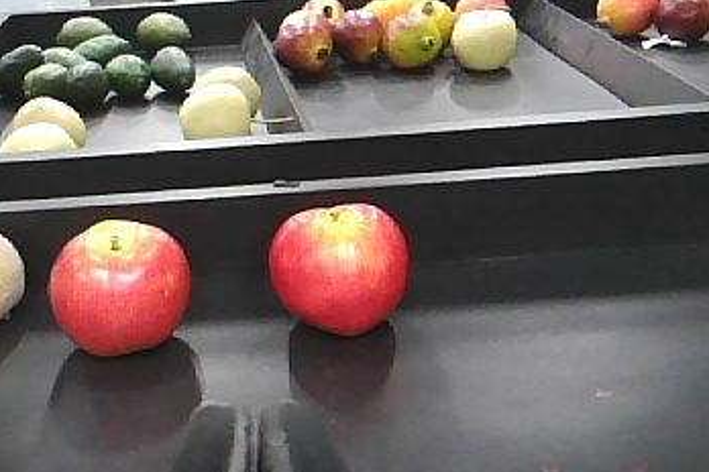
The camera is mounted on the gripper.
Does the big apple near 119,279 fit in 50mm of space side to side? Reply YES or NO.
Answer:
NO
